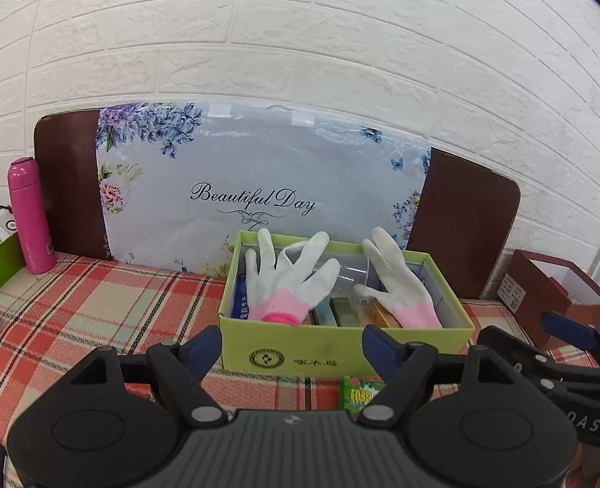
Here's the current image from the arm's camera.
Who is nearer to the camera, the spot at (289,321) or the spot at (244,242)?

The spot at (289,321)

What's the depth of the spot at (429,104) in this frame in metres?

About 0.360 m

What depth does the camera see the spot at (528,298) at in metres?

About 0.411 m

